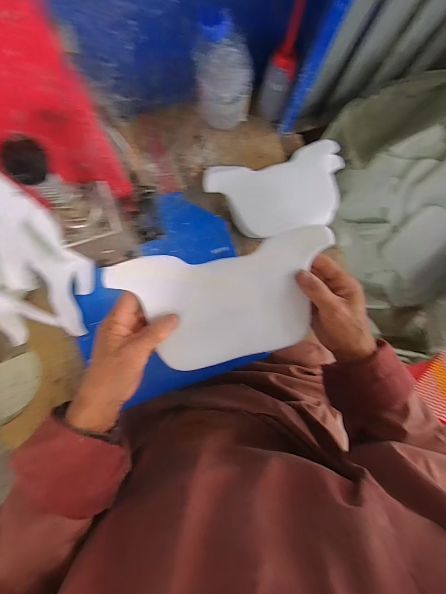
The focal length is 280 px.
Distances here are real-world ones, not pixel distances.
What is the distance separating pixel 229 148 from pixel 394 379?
0.457 metres

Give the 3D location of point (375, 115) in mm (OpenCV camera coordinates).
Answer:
(378, -452, 691)

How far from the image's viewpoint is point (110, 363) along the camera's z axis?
0.286m

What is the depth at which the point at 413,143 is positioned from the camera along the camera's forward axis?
29.93 inches

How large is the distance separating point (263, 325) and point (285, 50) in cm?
41.6

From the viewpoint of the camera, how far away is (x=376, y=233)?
85.5cm

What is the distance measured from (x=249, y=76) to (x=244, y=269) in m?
0.330

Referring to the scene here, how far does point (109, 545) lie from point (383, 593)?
0.738 feet

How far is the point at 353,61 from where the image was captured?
0.596 metres

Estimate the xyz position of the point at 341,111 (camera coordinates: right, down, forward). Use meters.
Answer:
(0.289, -0.453, 0.679)

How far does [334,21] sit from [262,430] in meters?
0.550

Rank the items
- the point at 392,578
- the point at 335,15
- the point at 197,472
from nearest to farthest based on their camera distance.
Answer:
the point at 392,578 → the point at 197,472 → the point at 335,15

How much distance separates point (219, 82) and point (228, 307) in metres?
0.349

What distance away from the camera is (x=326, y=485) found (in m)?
0.266

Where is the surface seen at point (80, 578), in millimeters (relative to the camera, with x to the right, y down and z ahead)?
(-118, 233, 230)

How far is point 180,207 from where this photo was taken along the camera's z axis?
1.619 feet

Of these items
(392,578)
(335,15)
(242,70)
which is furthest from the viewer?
(242,70)

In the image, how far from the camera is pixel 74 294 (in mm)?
442

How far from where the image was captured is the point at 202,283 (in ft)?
1.067

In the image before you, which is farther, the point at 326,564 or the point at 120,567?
the point at 120,567

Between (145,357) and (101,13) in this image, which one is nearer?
(145,357)

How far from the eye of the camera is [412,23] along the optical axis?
565 millimetres
